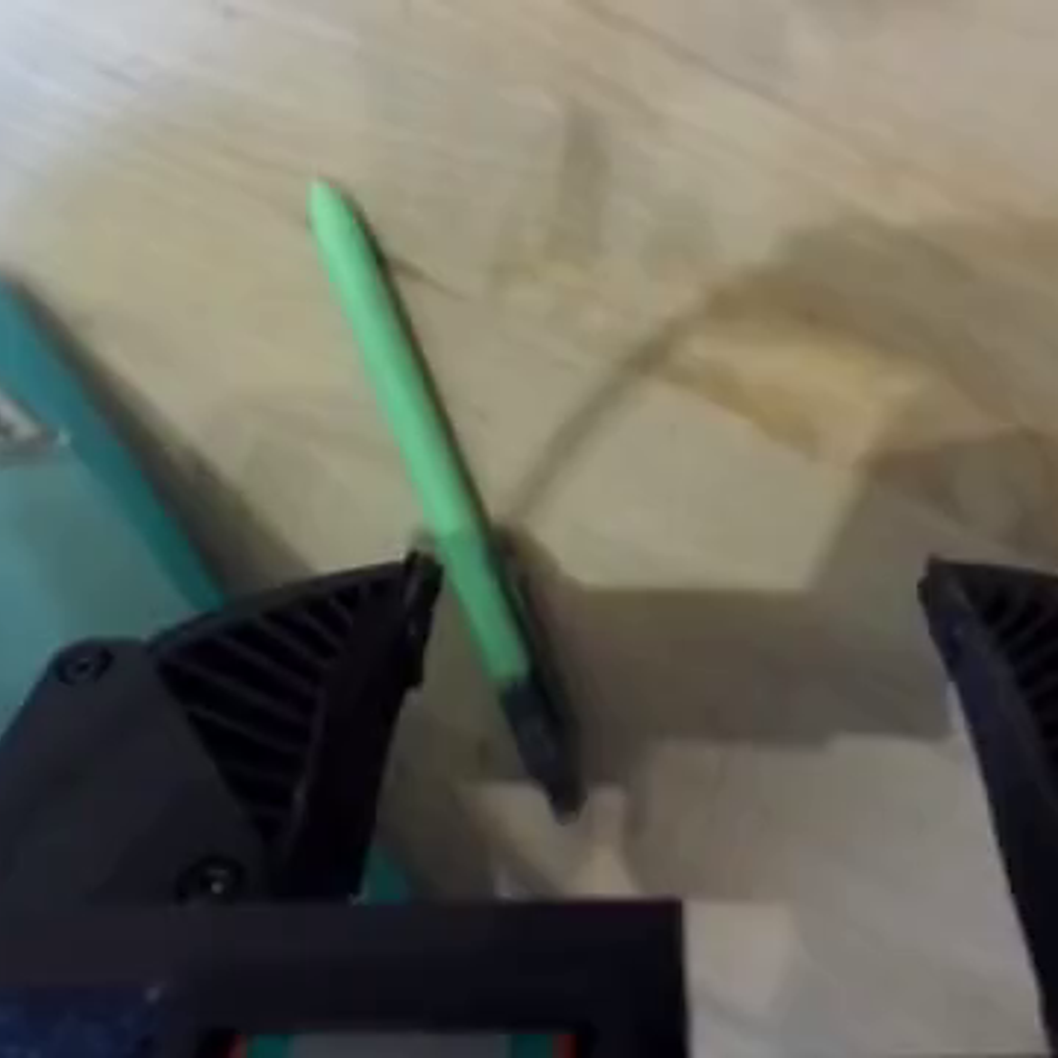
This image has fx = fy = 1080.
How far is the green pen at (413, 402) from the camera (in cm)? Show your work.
Physical size ≈ 15.2 cm
Endpoints: (323, 180), (578, 810)
Size in the image = √((578 − 323)² + (810 − 180)²) = 680 px
Distance = focal length × physical size / size in the image = 1080 × 15.2 / 680 = 24.1 cm
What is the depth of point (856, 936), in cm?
24.2
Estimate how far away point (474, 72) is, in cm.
23.3
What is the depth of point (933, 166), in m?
0.221
